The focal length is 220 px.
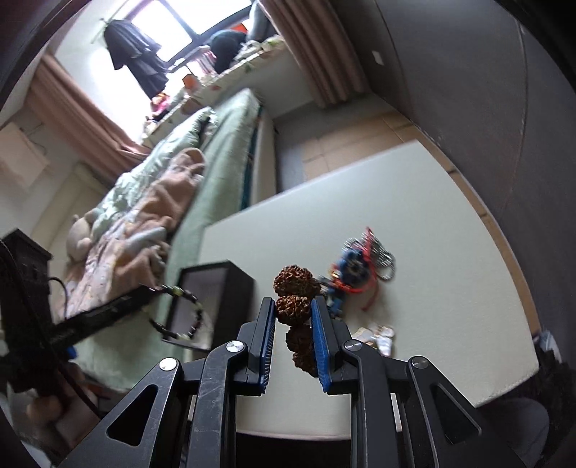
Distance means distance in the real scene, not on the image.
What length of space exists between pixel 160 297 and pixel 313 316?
414 millimetres

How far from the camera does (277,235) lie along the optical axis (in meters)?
0.332

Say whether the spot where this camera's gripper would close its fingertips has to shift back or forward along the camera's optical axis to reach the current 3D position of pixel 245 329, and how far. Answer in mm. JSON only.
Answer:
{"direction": "back", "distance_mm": 37}

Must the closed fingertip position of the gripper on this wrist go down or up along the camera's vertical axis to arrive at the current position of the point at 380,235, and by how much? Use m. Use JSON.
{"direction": "up", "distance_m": 0.051}

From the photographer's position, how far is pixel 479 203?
0.581m

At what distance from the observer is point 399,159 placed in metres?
0.291

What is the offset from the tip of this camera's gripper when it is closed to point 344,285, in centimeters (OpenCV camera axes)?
(5.4, 0.3, 9.5)

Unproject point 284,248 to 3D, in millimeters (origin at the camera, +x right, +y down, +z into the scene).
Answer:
(-9, 2, 312)

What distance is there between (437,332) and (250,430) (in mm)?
225

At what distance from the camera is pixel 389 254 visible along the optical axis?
0.232 metres

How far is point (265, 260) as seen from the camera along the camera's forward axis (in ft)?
1.044

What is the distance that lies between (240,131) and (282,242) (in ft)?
2.426

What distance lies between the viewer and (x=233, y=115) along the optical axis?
93.5 centimetres

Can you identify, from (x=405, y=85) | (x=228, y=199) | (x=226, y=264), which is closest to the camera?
(x=226, y=264)

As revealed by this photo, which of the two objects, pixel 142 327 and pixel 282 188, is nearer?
pixel 142 327

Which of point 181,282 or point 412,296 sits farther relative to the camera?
point 181,282

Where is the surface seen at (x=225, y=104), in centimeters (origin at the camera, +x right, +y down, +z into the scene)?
(-43.8, -95.3, 120.8)

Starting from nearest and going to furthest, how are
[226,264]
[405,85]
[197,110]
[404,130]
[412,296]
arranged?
[412,296] → [226,264] → [405,85] → [404,130] → [197,110]

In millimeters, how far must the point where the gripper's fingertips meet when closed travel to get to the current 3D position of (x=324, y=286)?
116

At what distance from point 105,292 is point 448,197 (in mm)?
777

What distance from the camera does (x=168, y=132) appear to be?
1525mm

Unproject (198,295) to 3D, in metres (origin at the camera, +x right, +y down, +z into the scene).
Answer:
(-0.124, 0.064, 0.274)

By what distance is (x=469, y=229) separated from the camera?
189mm

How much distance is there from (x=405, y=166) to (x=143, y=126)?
8.116 feet

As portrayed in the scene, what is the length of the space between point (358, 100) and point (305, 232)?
1.572 m

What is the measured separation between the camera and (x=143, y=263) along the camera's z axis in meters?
0.396

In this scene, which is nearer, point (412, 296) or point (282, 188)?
point (412, 296)
